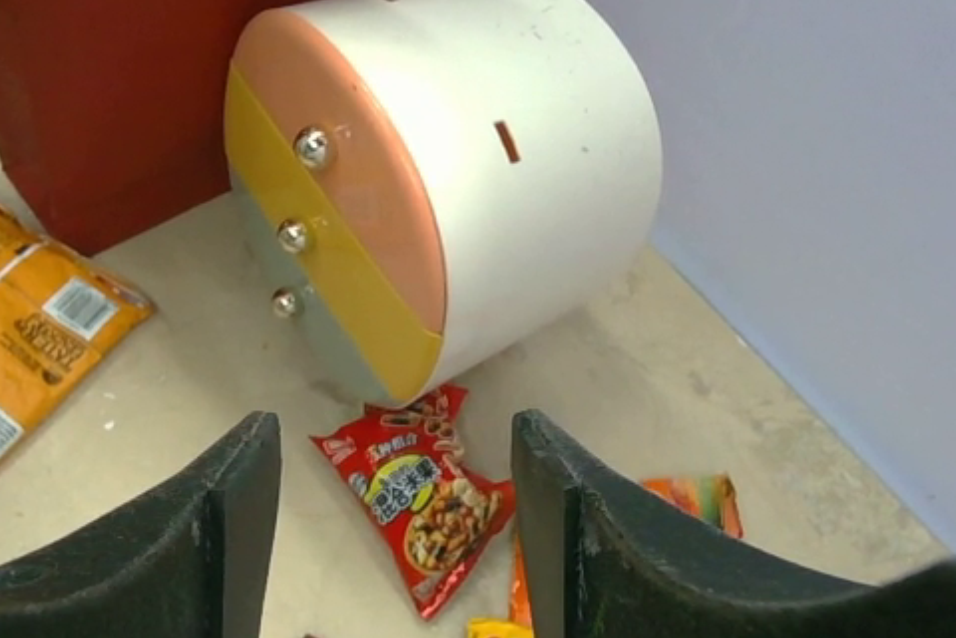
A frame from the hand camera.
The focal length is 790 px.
> Compute the depth of the small red packet at (439, 511) in camera coordinates.
about 48.8 centimeters
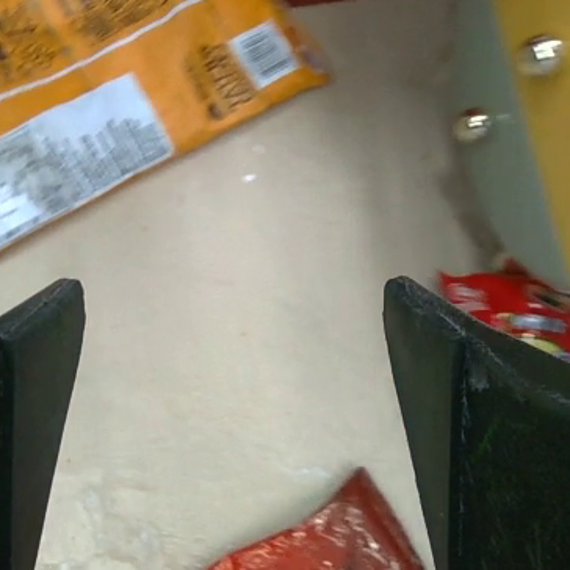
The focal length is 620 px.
> Compute the depth of the chip bag at (2, 113) in camera coordinates.
about 38.3 centimeters
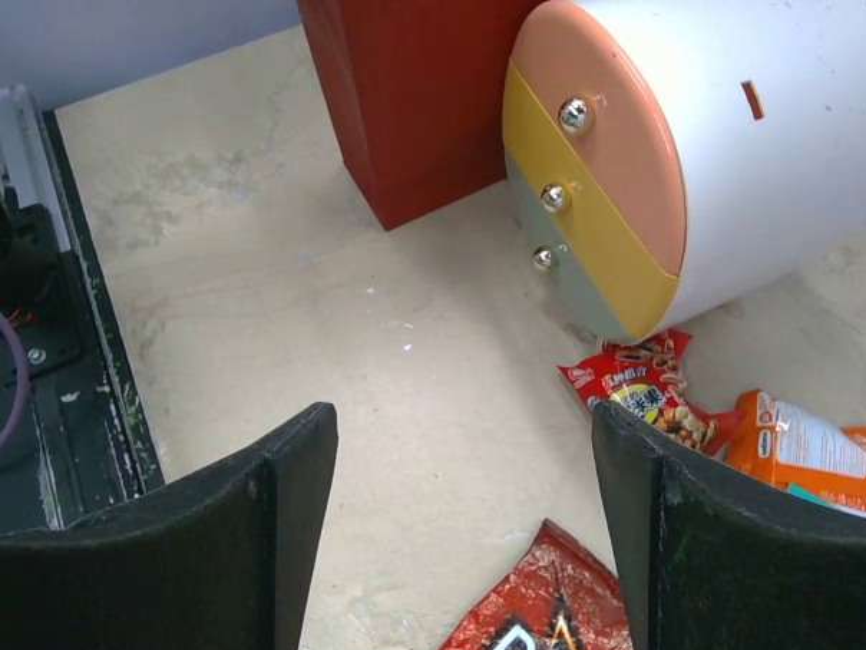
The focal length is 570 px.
> Compute the depth of the chip bag at (638, 376) in camera coordinates.
about 44.1 centimeters
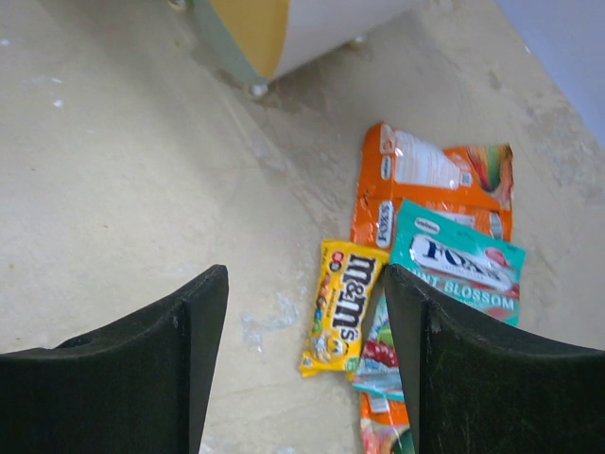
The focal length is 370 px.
> Compute the depth of the teal packet at (469, 265) in camera coordinates.
about 33.3 centimeters
